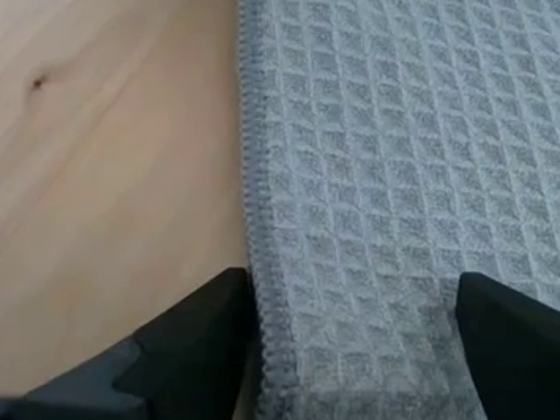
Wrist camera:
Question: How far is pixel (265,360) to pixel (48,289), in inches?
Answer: around 1.8 inches

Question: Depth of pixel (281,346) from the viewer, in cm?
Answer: around 9.2 centimeters

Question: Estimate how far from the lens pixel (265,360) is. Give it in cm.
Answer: around 9.1 centimeters

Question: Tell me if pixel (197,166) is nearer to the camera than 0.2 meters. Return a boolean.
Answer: true

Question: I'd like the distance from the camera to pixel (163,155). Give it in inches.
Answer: around 4.4 inches

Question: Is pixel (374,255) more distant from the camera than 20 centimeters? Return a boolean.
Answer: false

